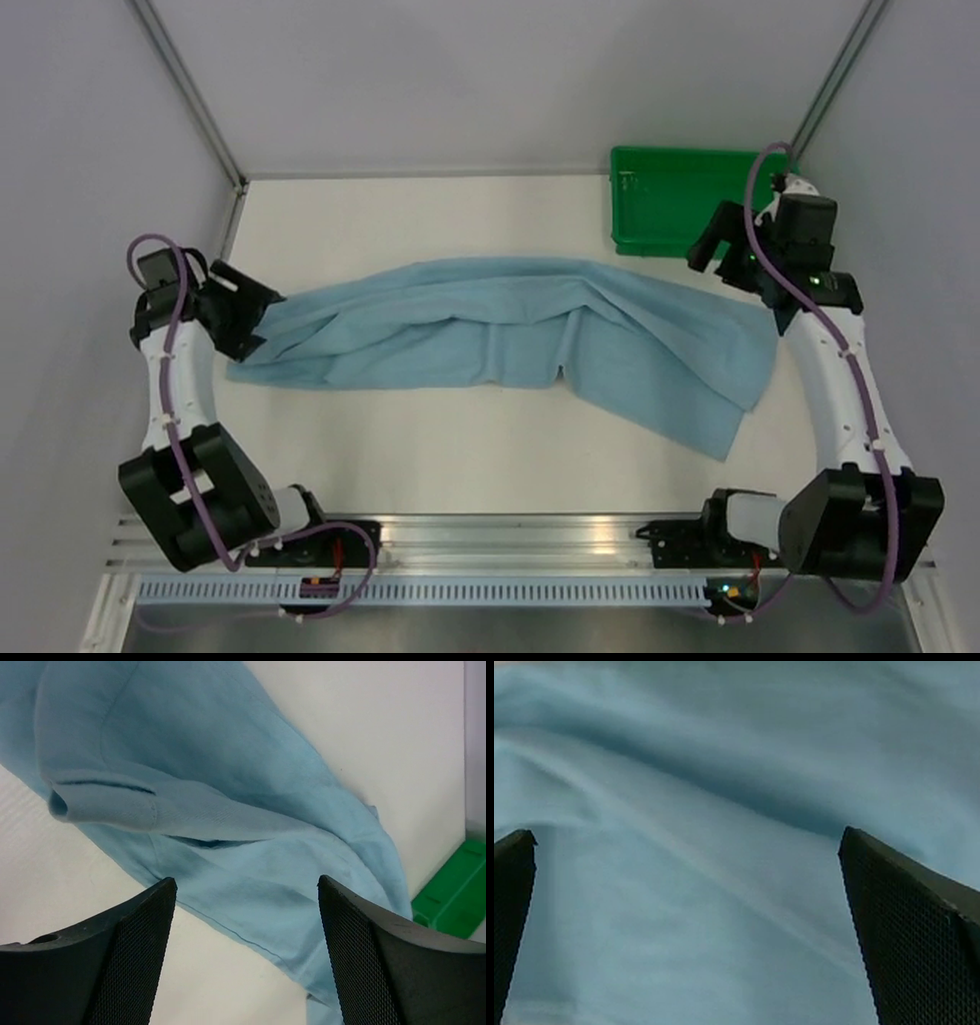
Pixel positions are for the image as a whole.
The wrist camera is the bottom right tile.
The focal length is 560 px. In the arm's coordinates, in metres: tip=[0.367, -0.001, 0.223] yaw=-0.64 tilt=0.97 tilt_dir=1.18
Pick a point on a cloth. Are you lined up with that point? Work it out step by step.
Cloth: pixel (738, 795)
Spot straight below the gripper: (806, 819)
Gap right in the image: about -0.043 m
Gap up in the image: about 0.016 m
Image right, in the arm's axes = (cos(yaw), sin(yaw)) = (cos(-0.64), sin(-0.64)) = (0.802, -0.597)
Image up, in the arm's axes = (-sin(yaw), cos(yaw)) = (0.597, 0.802)
Move = gap right * image right + gap up * image up = -0.043 * (0.802, -0.597) + 0.016 * (0.597, 0.802) = (-0.025, 0.039) m
Goal = tip + move = (0.367, -0.001) + (-0.025, 0.039) = (0.342, 0.038) m
Distance to move = sqrt((-0.025)^2 + 0.039^2) = 0.046 m
Lined up (within 0.02 m)? 0.046 >= 0.02, so no
